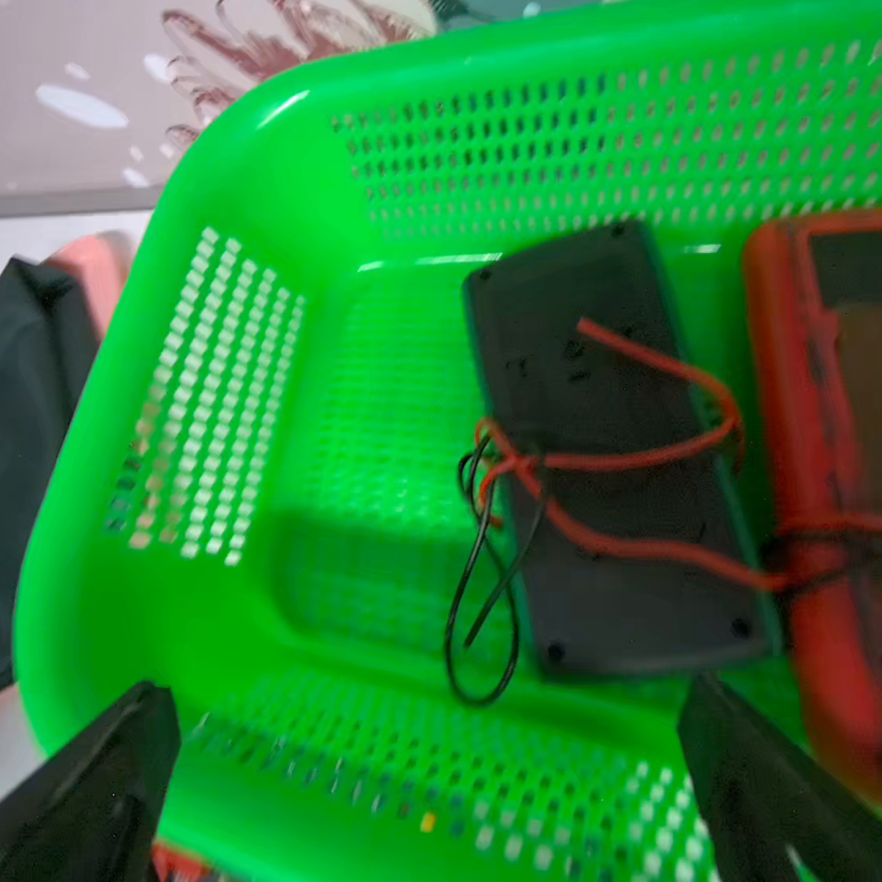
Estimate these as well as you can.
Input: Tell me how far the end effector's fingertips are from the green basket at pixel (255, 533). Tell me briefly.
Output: Looks like 178 mm.
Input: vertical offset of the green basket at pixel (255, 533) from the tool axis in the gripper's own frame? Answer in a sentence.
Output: It's 76 mm down in the gripper's frame.
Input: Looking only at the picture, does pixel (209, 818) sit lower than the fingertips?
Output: Yes.
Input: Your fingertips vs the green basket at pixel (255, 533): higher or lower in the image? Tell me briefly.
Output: The fingertips are lower in the image.
